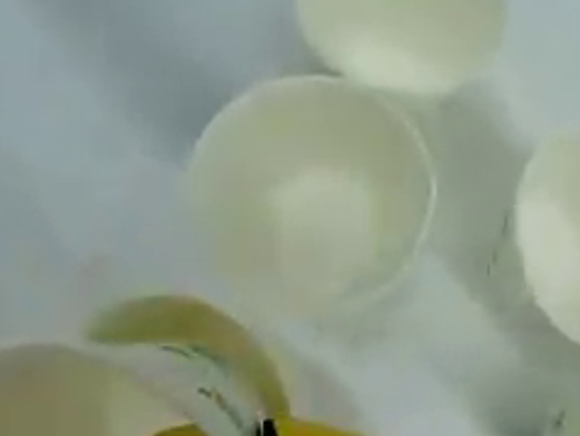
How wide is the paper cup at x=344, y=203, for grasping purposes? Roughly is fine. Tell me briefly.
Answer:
Around 71 mm, I'd say.
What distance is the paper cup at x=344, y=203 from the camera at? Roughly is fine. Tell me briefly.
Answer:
225 mm.
